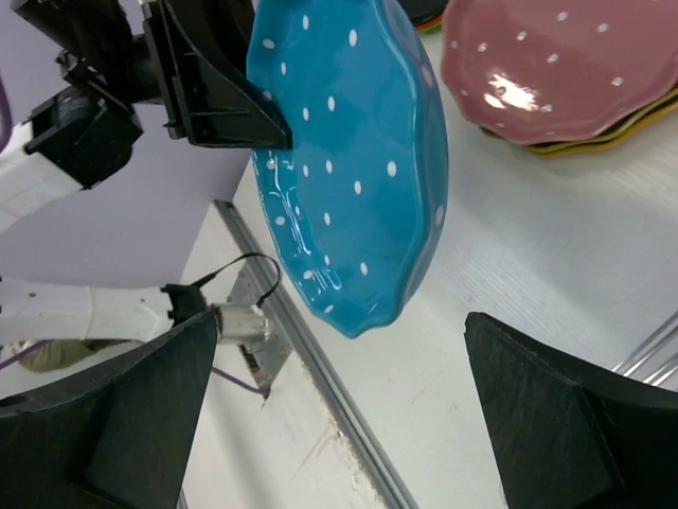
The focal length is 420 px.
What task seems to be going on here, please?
Moving or sorting dishes.

From the tips of the fingers, how far forward along the approach axis is the pink plate located at [551, 64]? I need it in millimetres.
244

Would you need to slide right to line up with the pink plate located at [551, 64]? (yes/no)
yes

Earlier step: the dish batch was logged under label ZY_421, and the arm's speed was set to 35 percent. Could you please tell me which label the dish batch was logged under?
The dish batch was logged under label ZY_421.

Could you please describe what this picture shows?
A robot gripper holds a blue dish with white dots above a pale tabletop, with other colourful dishes stacked nearby and dark gripper fingers in the foreground.

